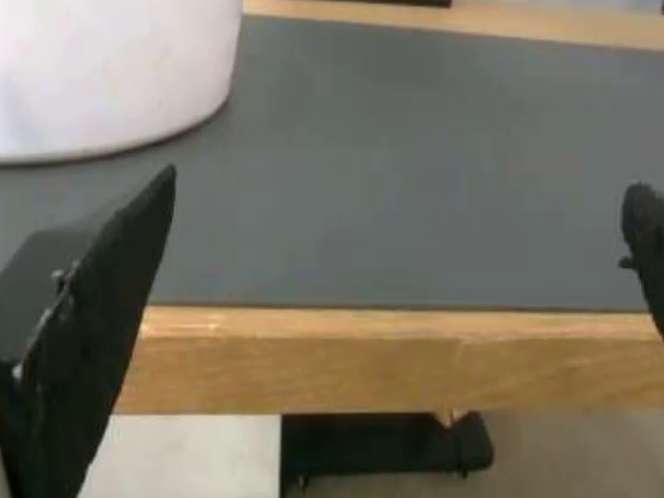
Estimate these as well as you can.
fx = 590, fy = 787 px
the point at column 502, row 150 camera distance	32.9 cm.
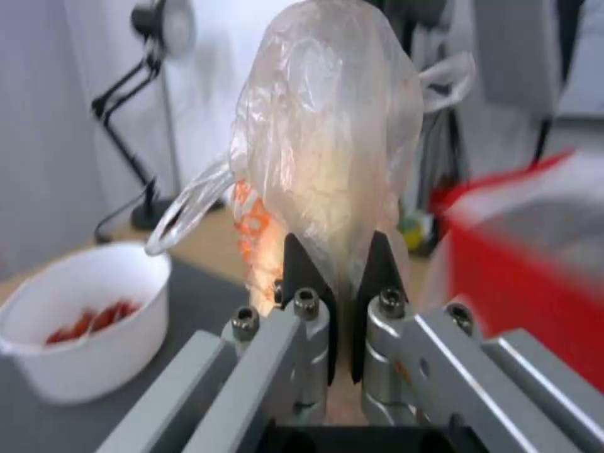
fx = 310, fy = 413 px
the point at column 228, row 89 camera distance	88.9 cm.
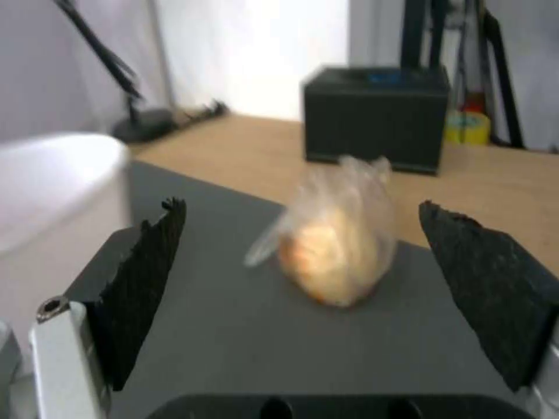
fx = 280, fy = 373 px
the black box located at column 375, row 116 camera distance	40.6 cm.
